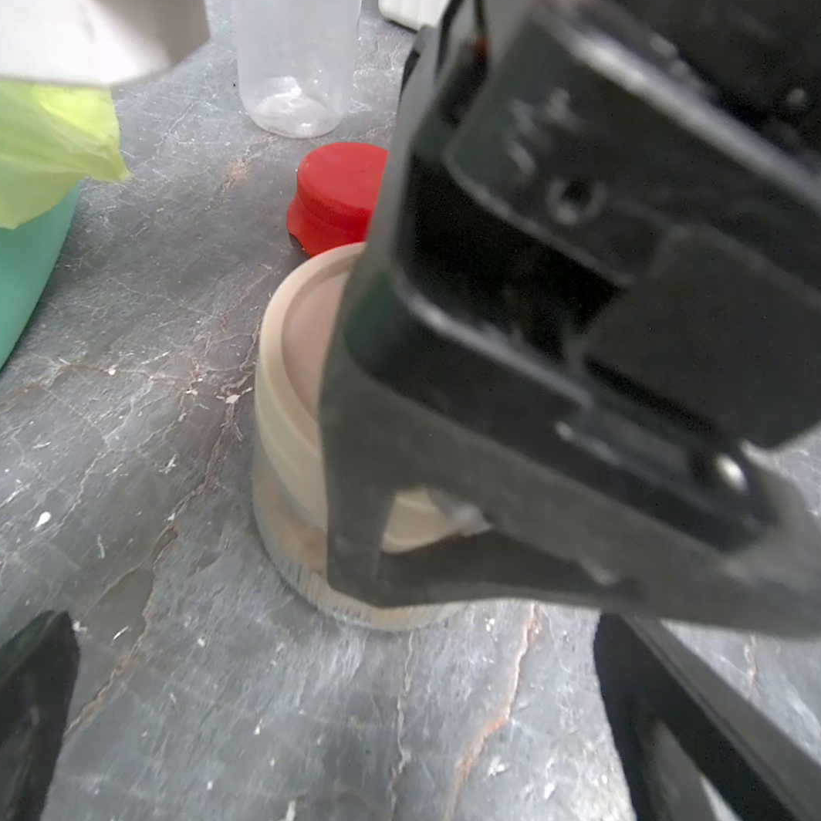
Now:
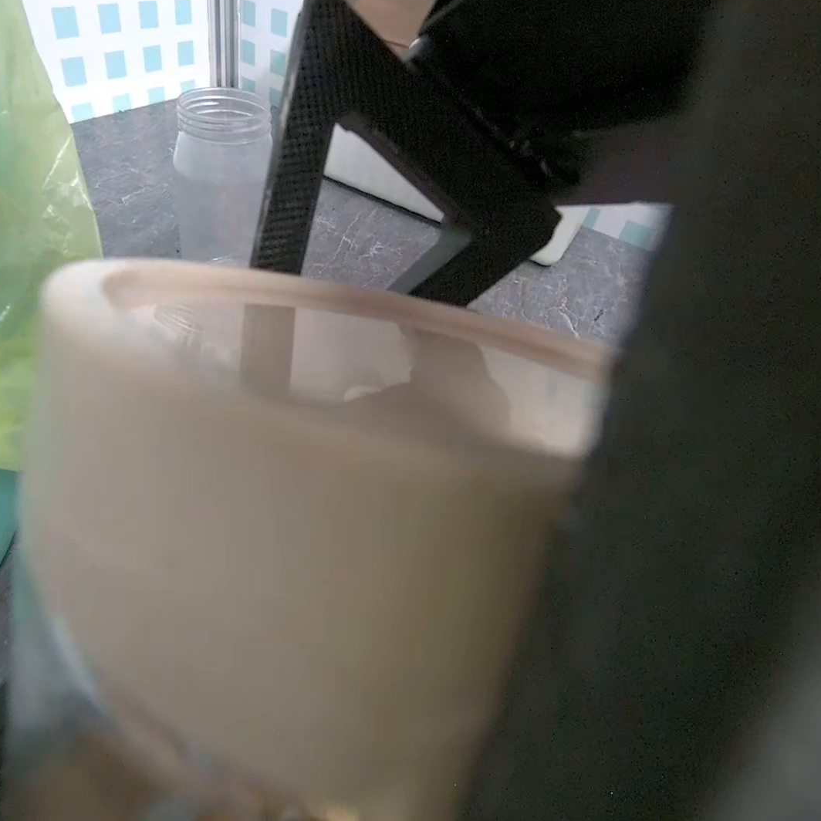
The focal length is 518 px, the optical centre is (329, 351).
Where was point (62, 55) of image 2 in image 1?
out of view
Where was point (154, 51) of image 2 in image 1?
out of view
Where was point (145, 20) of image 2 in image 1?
out of view
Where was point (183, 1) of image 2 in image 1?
out of view
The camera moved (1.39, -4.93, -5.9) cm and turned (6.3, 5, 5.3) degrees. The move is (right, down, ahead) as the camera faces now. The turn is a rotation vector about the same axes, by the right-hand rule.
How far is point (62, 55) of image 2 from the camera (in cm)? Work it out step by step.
In image 1: out of view, so can't triangulate
Depth by eye ≈ 61.2 cm
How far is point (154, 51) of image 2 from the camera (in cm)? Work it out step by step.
In image 1: out of view, so can't triangulate
Depth by eye ≈ 70.7 cm
